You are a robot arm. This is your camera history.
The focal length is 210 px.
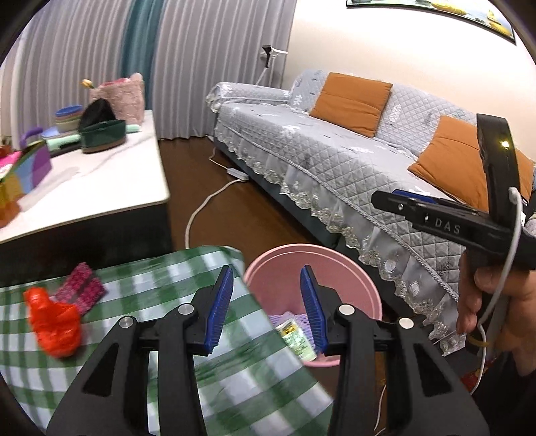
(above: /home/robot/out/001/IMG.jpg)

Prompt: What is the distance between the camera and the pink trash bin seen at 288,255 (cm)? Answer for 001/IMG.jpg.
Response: 41.1

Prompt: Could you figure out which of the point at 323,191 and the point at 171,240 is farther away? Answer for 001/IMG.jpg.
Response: point at 323,191

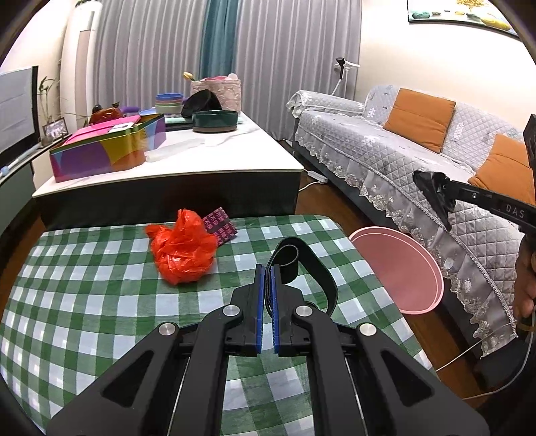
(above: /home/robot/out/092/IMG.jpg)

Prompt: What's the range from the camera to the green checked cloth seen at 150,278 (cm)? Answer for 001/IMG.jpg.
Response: 25.1

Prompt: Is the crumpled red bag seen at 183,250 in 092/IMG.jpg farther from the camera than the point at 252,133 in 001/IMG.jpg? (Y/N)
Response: N.

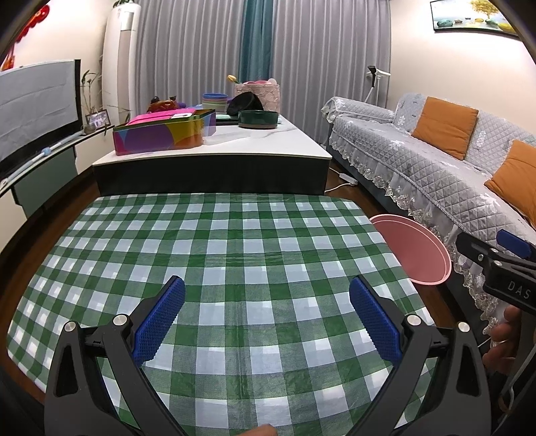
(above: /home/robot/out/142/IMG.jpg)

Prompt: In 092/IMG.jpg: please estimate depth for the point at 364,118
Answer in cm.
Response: 160.0

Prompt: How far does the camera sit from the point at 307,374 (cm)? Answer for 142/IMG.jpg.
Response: 16.3

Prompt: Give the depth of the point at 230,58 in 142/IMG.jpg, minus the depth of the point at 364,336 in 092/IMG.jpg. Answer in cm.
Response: 156.3

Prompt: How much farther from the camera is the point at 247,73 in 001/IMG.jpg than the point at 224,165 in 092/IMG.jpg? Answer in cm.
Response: 146.1

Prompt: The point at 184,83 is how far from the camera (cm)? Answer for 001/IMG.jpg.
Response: 153.9

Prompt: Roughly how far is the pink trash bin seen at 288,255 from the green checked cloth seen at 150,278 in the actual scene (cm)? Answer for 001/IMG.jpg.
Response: 26.2

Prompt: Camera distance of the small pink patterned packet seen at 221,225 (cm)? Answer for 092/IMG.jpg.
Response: 32.4

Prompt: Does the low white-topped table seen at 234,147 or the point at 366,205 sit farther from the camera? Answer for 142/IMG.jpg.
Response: point at 366,205

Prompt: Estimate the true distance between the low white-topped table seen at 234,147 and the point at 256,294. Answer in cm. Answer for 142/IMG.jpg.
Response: 32.1

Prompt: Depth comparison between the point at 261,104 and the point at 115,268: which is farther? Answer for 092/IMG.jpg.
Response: point at 261,104

